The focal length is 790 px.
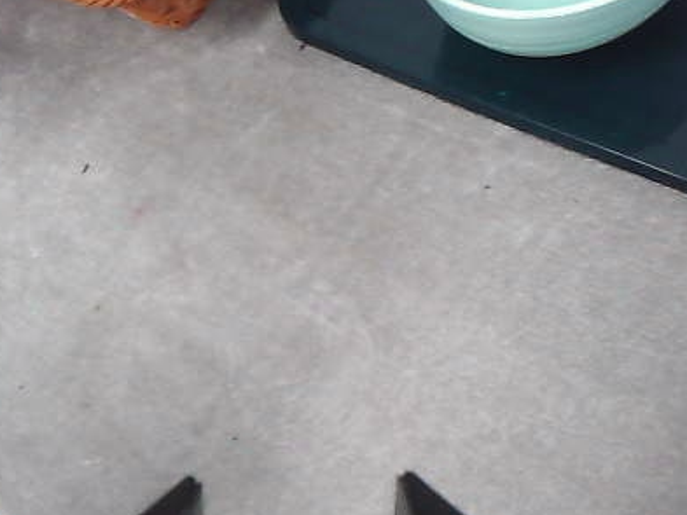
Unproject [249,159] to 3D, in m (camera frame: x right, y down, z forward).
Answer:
(-0.043, -0.045, 0.363)

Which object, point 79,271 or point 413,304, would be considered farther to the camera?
point 79,271

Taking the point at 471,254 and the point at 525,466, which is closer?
the point at 525,466

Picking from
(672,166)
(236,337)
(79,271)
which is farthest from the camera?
(79,271)

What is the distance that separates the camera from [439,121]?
345mm

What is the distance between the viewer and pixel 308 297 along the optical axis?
327 mm

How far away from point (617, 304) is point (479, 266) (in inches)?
2.05

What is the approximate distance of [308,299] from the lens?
1.071 ft

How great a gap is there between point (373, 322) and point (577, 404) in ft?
0.27

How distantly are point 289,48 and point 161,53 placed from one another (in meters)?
0.07

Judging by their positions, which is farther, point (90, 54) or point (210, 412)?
point (90, 54)

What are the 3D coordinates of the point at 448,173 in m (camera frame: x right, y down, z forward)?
(0.043, -0.035, 0.333)

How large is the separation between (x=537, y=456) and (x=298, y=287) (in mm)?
117

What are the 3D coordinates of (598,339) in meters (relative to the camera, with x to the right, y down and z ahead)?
(0.092, 0.030, 0.289)

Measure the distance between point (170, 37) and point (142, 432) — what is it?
0.20 meters

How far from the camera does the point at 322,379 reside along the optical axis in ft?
1.02

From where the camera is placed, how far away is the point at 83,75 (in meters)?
0.41

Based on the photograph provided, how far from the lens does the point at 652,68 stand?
0.32 m

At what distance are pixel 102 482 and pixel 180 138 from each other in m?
0.17

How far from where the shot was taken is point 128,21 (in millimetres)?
420

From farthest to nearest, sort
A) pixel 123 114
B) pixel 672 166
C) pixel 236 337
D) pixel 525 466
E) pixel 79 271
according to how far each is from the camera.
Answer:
pixel 123 114 > pixel 79 271 > pixel 236 337 > pixel 672 166 > pixel 525 466

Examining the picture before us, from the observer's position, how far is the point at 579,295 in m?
0.30

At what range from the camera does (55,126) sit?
1.332 feet
